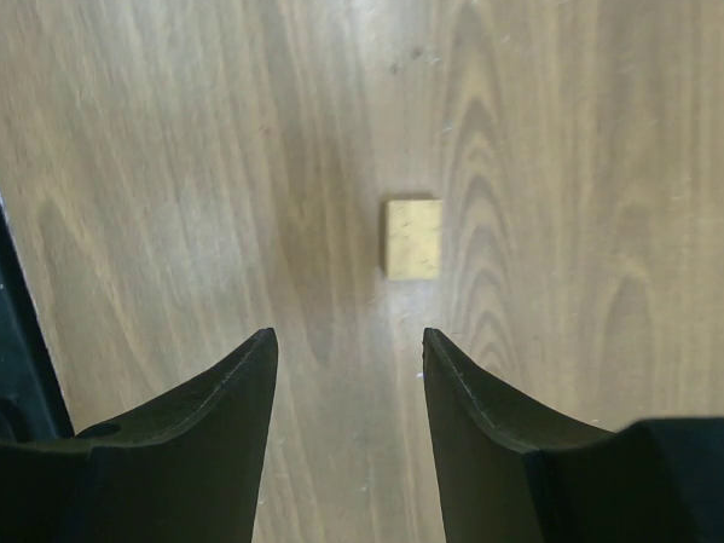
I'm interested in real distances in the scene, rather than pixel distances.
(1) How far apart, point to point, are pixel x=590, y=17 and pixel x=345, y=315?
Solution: 15.5 centimetres.
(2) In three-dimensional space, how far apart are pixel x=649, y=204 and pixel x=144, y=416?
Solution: 21.5 centimetres.
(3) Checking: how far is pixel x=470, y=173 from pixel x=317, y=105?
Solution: 6.8 centimetres.
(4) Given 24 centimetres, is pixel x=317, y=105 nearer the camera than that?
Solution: Yes.
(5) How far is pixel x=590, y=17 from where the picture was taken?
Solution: 18.5 centimetres.
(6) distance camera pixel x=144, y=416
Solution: 8.3 centimetres.
